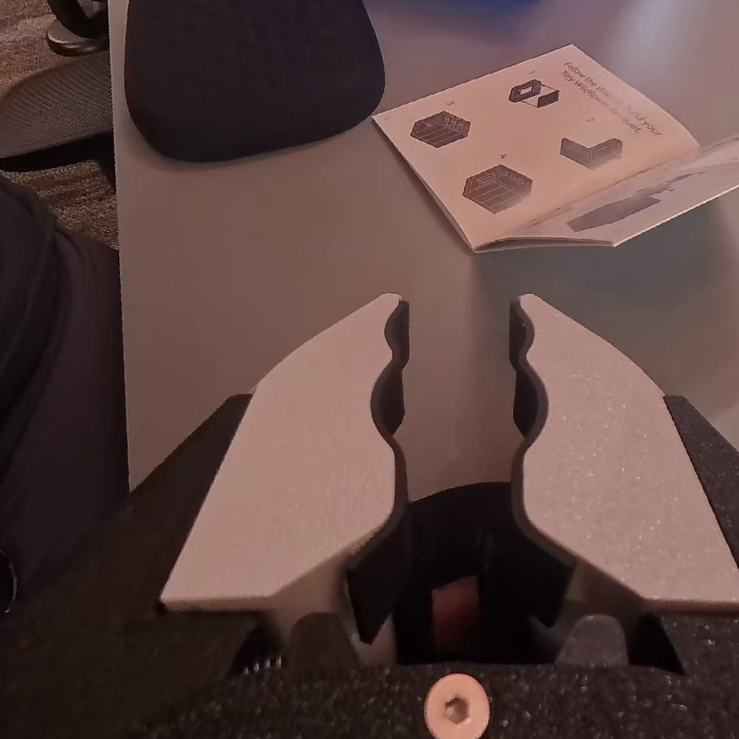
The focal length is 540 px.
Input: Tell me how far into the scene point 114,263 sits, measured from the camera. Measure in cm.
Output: 27.8
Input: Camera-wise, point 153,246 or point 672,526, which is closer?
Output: point 672,526
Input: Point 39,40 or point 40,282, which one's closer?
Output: point 40,282
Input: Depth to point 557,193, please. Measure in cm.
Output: 21.6
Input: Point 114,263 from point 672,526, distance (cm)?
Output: 27.1
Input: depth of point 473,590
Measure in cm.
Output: 14.2
